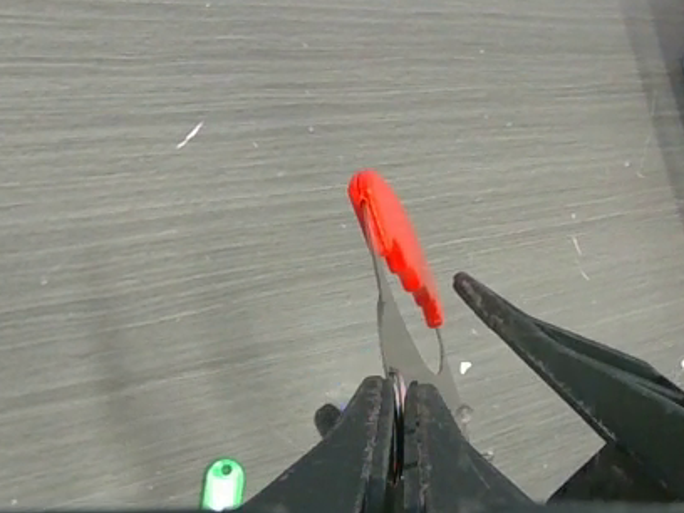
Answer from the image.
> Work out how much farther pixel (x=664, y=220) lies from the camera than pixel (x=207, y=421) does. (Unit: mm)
around 199 millimeters
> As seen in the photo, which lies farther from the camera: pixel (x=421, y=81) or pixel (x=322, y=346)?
pixel (x=421, y=81)
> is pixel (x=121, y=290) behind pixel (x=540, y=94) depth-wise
no
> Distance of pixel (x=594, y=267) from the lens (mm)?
around 581 millimeters
